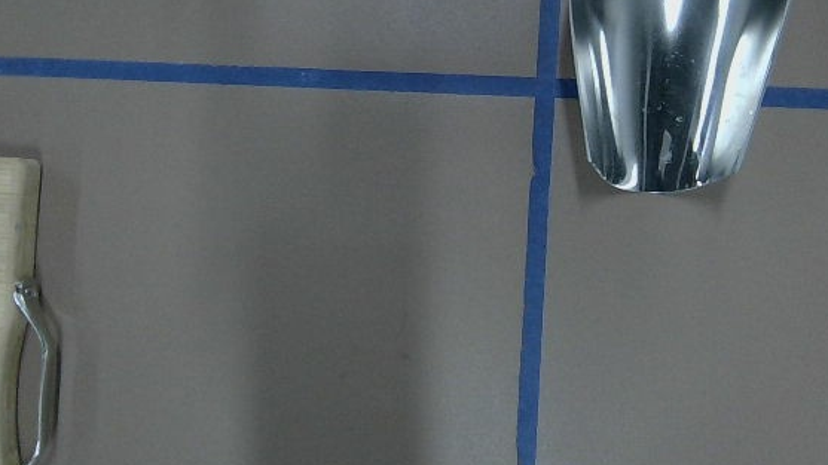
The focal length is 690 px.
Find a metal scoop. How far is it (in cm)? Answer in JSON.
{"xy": [684, 21], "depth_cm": 31.0}
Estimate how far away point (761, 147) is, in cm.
33.5
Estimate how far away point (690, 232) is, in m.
0.337
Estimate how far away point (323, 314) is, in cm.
35.1
